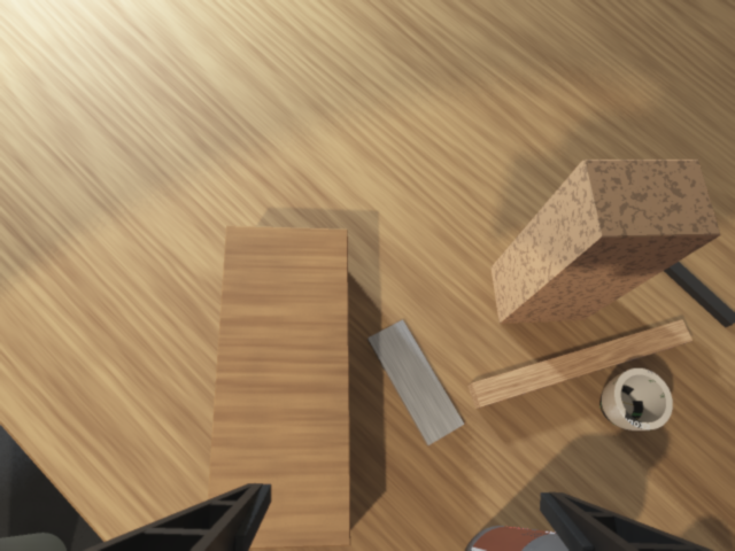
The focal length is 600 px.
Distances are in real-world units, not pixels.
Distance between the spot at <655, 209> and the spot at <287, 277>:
24.0 cm
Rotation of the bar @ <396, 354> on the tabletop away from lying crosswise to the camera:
61 deg
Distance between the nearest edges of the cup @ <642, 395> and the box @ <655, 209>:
5.2 cm
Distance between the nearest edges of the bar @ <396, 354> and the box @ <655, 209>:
7.2 cm
